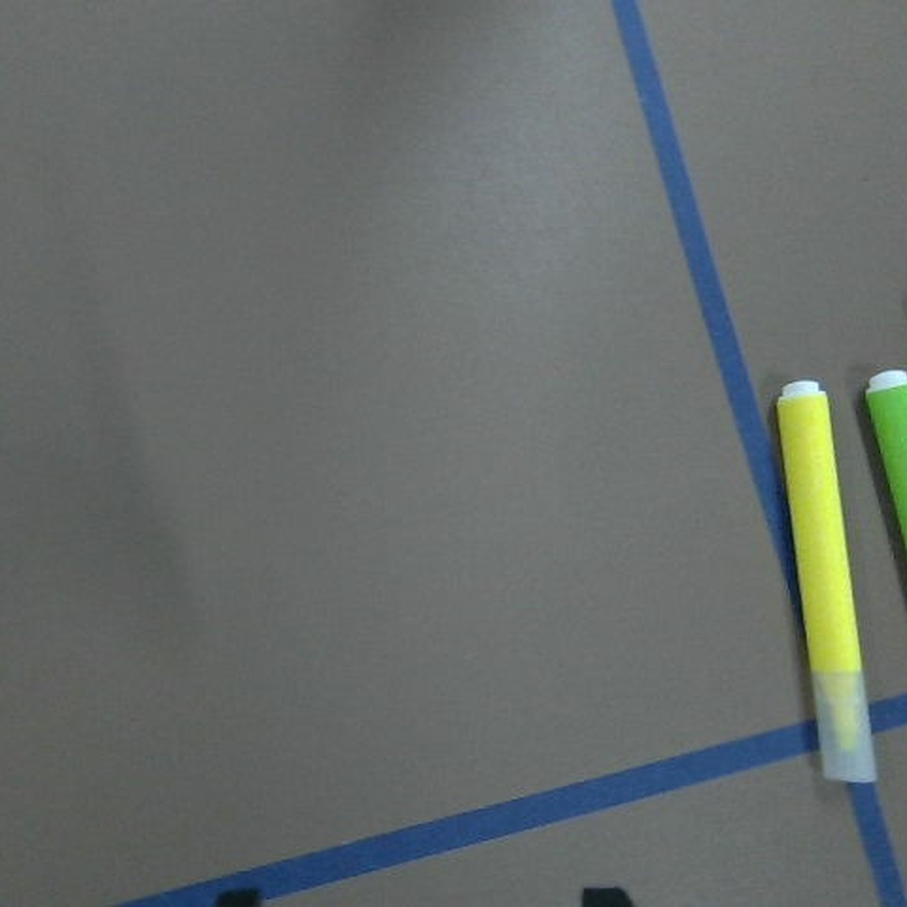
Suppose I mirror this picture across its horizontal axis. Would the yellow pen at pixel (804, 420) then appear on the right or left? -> Right
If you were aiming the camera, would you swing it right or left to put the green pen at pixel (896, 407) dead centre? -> Right
